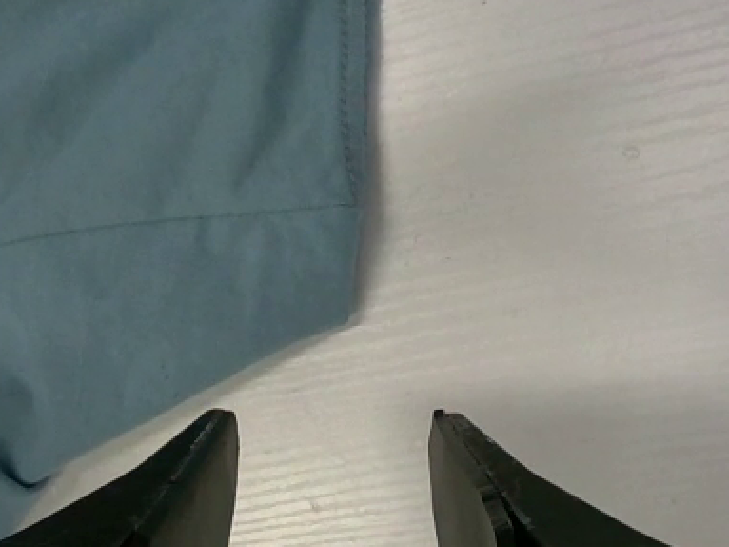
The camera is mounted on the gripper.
- measured distance the spot at pixel x=360, y=183 to the stitched hem at x=356, y=96: 0.022 m
- measured distance the spot at pixel x=44, y=401 to the spot at pixel x=661, y=227: 0.186 m
- measured distance the spot at pixel x=589, y=121 to the spot at pixel x=320, y=149: 0.067 m
- measured distance the spot at pixel x=465, y=513 to the spot at pixel x=345, y=403: 0.104 m
- farther one between the stitched hem at x=356, y=96 and the spot at pixel x=44, y=401: The spot at pixel x=44, y=401
